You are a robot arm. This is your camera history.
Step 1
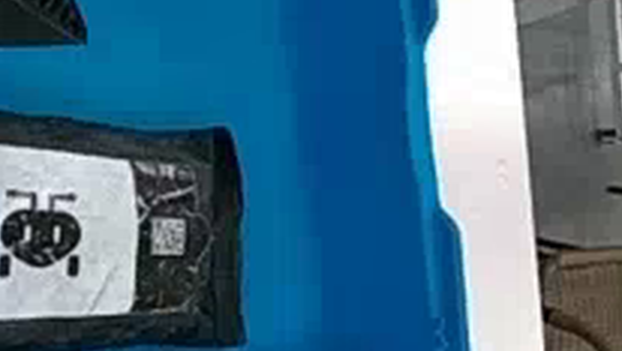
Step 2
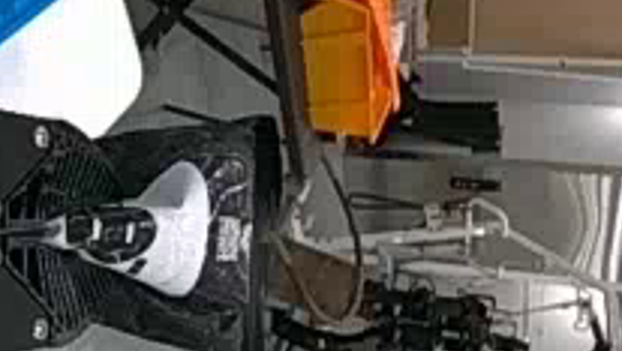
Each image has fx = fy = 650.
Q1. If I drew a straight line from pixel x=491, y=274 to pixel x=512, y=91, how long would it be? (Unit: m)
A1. ~1.435 m

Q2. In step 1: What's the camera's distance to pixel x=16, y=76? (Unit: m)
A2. ~0.243 m

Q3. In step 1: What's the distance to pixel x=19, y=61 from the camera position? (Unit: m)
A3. ~0.244 m

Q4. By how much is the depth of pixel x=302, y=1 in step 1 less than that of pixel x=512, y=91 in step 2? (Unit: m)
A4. 4.687 m

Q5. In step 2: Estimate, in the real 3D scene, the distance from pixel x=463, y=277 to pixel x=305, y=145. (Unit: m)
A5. ~3.444 m

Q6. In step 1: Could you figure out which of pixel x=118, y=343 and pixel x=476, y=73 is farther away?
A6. Pixel x=476, y=73

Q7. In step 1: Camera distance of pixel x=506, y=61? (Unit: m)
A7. ~0.451 m

